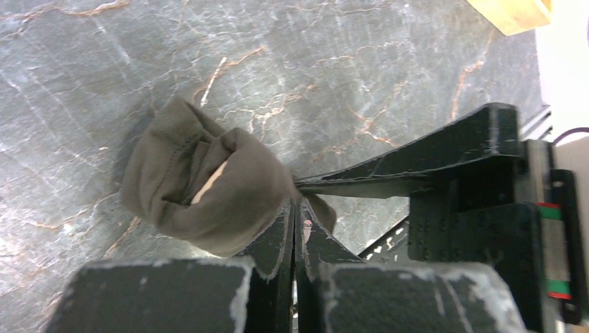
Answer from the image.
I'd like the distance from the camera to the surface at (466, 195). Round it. About 14 cm
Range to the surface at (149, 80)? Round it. About 15 cm
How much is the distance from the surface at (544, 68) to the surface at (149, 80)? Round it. About 67 cm
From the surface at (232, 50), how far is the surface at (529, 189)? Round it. About 16 cm
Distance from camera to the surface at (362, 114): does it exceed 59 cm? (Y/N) N
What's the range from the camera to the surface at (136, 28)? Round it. About 15 cm
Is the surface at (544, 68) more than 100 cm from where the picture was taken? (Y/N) N
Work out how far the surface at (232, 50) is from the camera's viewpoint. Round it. About 18 cm
